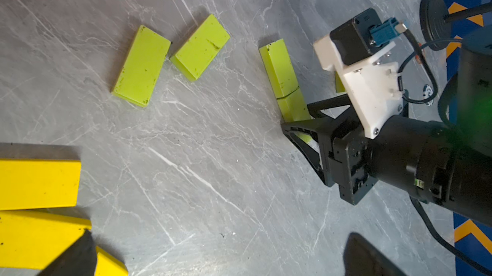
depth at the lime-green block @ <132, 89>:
8.3 inches
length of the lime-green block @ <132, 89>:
2.4 inches
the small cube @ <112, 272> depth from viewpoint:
7.6 inches
